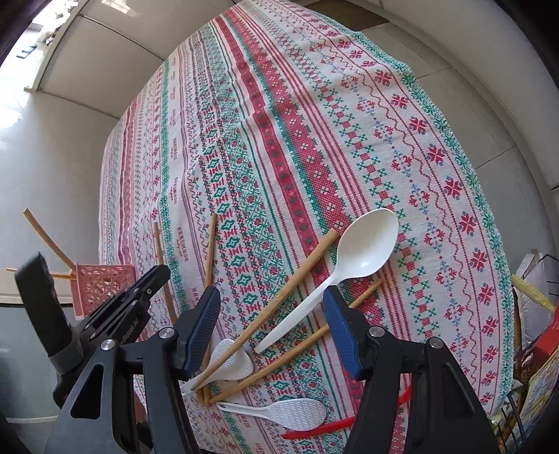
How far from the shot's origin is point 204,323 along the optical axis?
3.51 inches

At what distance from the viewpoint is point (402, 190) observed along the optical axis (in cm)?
13.5

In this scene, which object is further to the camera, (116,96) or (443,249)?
(116,96)

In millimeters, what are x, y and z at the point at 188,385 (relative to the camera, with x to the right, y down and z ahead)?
(-103, 182, 199)

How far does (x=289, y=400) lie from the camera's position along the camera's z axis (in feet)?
0.51

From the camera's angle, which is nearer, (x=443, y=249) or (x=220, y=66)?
(x=443, y=249)

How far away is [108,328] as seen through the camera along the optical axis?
120 mm

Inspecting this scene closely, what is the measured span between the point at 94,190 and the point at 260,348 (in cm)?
84.1

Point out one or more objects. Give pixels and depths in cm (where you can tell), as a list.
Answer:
- white plastic spoon [353, 258]: 14.2 cm
- red utensil [316, 431]

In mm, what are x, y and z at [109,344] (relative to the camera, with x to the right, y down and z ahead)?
(-67, 44, 60)

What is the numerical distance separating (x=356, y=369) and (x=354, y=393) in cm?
12.3

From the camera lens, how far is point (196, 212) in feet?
0.73

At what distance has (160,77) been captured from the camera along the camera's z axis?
13.26 inches

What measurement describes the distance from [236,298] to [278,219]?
83 millimetres

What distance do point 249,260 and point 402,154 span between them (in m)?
0.16

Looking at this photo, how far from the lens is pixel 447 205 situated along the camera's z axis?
0.385 feet

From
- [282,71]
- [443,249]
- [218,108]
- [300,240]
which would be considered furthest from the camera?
[218,108]

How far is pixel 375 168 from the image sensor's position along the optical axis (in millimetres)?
144
